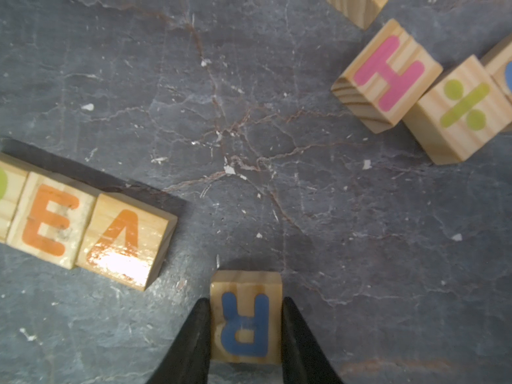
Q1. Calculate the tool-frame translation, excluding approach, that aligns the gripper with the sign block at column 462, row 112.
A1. right: 0.088 m and up: 0.074 m

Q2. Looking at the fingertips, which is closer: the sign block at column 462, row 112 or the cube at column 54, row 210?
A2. the cube

